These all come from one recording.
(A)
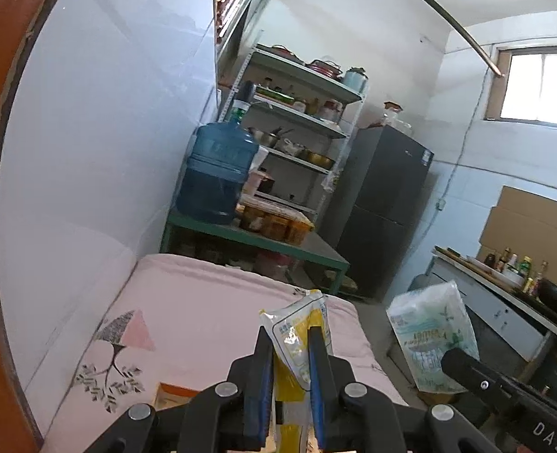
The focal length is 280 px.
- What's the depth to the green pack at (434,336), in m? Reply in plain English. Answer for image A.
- 0.152 m or so.
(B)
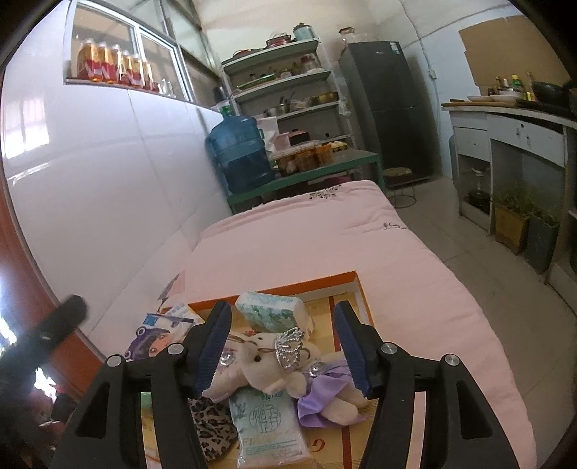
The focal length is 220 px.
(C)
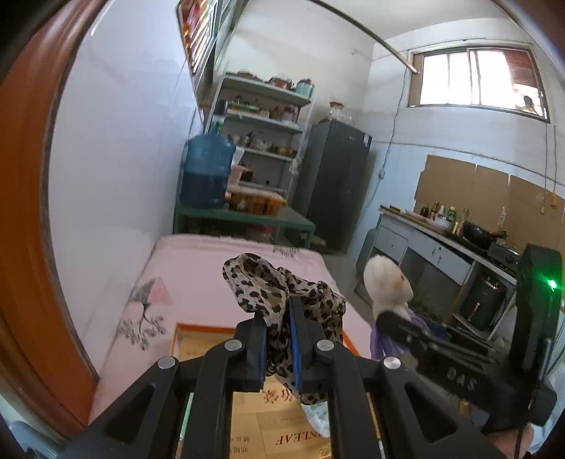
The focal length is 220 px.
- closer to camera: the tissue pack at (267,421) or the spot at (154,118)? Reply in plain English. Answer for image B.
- The nearer one is the tissue pack at (267,421).
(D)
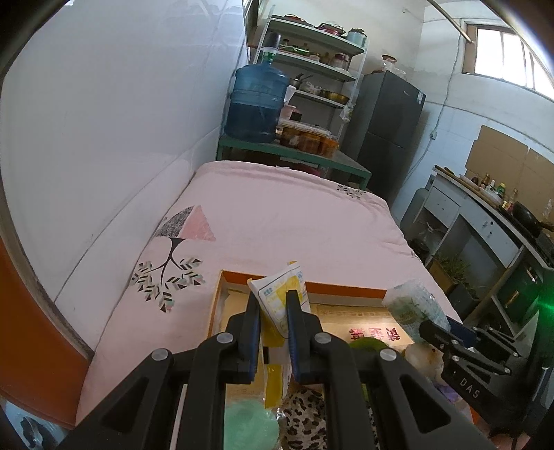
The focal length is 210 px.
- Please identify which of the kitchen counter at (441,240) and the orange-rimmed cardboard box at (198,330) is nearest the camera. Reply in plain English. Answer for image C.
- Closer: the orange-rimmed cardboard box
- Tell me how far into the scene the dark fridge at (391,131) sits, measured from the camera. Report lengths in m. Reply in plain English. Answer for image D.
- Around 1.687 m.
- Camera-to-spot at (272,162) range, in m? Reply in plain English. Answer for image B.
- The camera is 1.123 m from the spot at (272,162).
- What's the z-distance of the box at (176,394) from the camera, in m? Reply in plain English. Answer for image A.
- Somewhere near 0.261 m.
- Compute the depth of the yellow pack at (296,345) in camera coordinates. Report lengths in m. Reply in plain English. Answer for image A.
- About 0.102 m from the camera.
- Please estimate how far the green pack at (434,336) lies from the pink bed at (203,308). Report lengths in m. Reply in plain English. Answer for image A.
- Around 0.427 m, point to point.
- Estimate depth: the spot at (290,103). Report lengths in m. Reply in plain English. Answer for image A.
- The depth is 2.124 m.
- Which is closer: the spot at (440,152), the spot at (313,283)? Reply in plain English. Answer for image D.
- Pretty sure it's the spot at (313,283).
